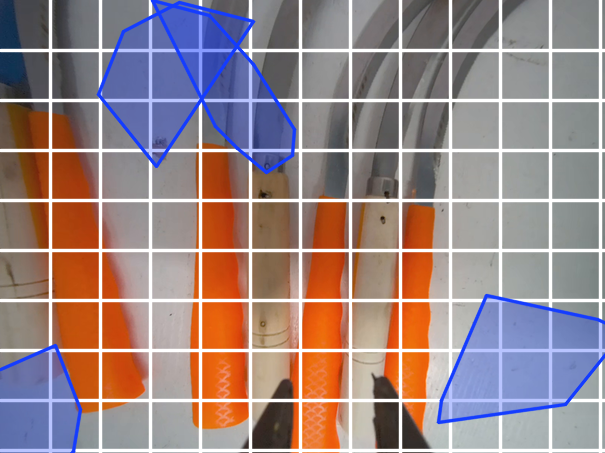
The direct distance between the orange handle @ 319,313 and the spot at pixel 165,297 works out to nine centimetres.
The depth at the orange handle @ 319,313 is fourteen centimetres.
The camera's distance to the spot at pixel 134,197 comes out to fourteen centimetres.
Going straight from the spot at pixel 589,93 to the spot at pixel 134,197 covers twenty-six centimetres.
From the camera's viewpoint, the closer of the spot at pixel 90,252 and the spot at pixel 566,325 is the spot at pixel 90,252.
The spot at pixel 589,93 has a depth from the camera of fourteen centimetres.
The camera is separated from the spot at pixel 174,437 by seventeen centimetres.
